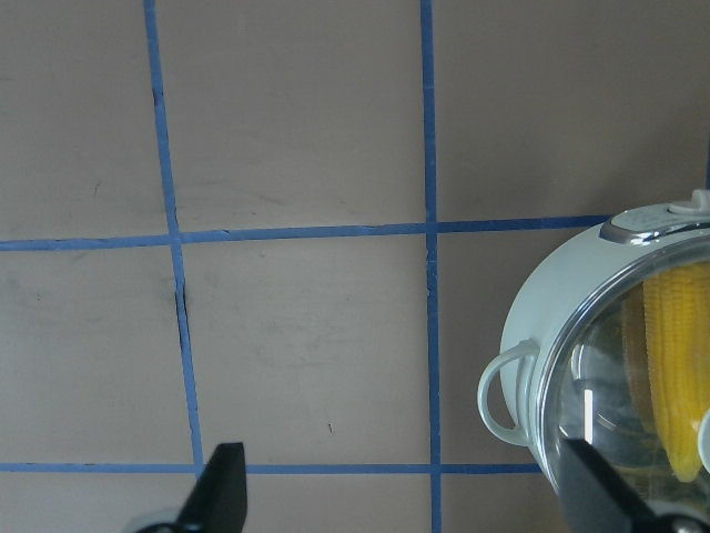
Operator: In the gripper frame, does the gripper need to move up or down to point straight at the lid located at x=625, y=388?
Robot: Down
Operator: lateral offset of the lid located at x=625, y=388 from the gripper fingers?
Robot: Right: 8 inches
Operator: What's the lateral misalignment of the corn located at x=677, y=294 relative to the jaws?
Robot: Right: 9 inches
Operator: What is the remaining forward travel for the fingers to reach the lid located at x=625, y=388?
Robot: 11 inches
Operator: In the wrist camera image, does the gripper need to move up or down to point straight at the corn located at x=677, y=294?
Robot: Up
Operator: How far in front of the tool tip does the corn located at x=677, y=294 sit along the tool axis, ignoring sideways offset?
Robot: 8 inches
